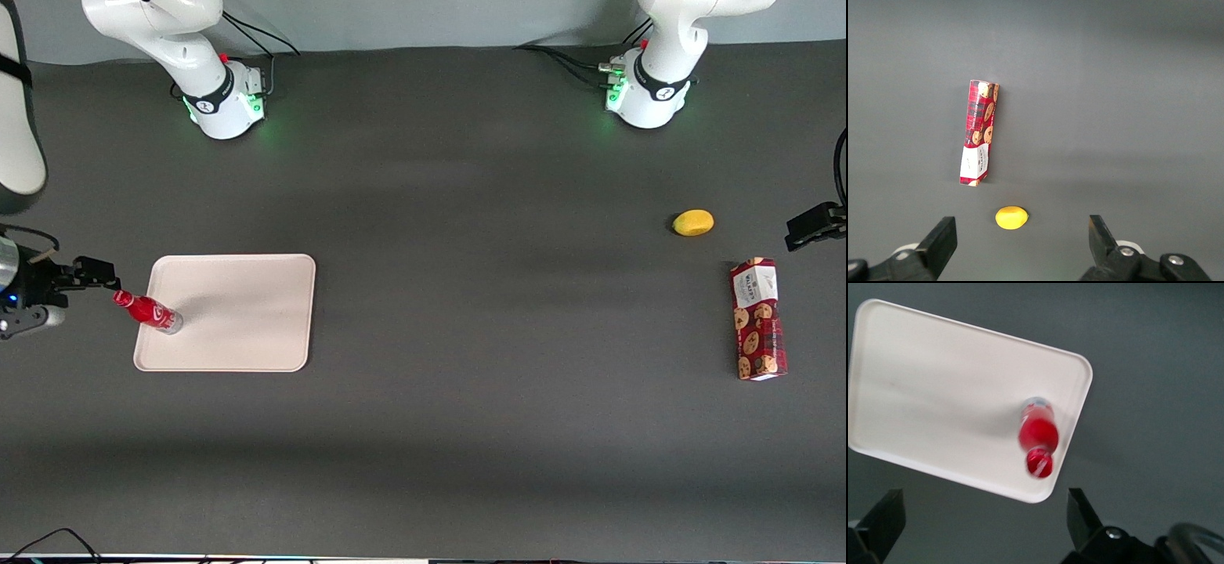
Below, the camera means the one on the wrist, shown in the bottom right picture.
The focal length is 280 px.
Operator: Gripper-to-tray at <933, 406> alignment offset, please. Answer in cm. No need to be exact.
Robot: Left: 10 cm, up: 0 cm
Operator: Based on this wrist cam shot, is the coke bottle at <1039, 434> left of where the TCP is now?
Robot: No
Operator: how far till the fingertips are even with the tray at <933, 406>
Answer in cm. No need to be exact.
Robot: About 31 cm
Operator: Quick one: depth of the coke bottle at <1039, 434>? Answer in cm. No need to be exact.
Robot: About 33 cm
